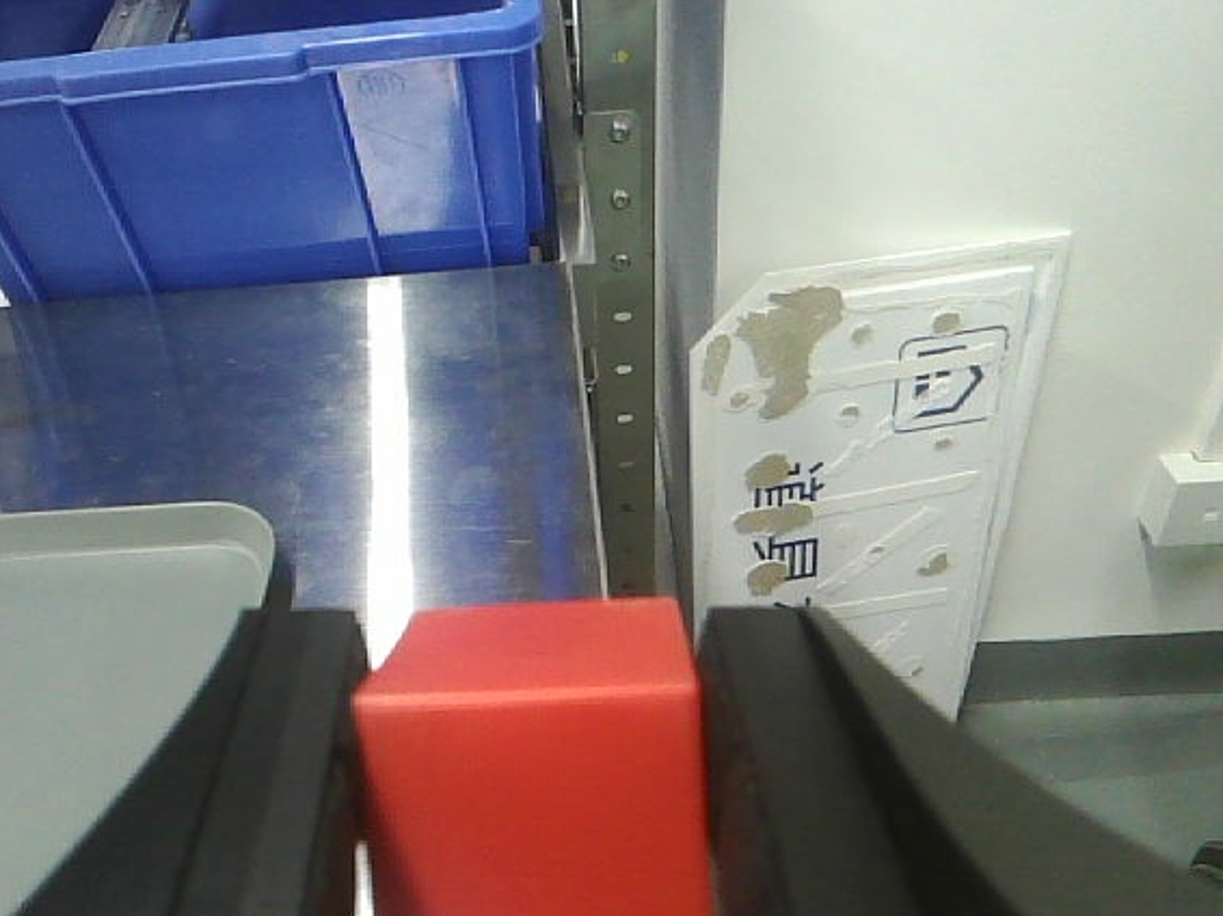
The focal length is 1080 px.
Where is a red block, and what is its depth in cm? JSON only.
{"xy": [532, 796], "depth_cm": 10.0}
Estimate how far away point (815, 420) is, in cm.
91.3
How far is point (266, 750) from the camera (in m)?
0.090
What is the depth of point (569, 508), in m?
0.435
